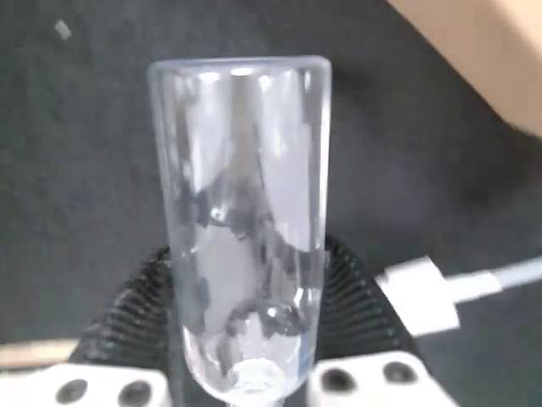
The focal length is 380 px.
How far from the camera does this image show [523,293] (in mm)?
155

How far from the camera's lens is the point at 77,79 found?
12.2 centimetres

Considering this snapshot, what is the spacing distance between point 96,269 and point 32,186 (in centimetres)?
3.8

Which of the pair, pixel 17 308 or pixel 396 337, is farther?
pixel 17 308

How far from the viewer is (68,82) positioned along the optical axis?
12.2 cm

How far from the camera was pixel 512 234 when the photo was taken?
145 millimetres

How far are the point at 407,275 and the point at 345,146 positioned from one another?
5.7 cm

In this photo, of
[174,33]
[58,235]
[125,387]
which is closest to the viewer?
[125,387]

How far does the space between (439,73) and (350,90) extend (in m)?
0.03

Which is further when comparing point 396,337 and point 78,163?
point 78,163

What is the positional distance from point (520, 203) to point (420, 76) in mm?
61

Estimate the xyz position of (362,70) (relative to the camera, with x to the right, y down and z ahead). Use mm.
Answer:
(31, -41, 124)

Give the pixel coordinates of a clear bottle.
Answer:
(246, 213)

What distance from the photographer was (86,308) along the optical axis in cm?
15.7

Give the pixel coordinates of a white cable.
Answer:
(432, 292)

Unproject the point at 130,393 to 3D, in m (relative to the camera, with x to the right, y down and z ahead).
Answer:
(-0.026, 0.037, 0.074)

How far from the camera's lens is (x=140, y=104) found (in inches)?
4.93

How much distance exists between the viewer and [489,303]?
6.18 inches

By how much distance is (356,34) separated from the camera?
4.72 inches
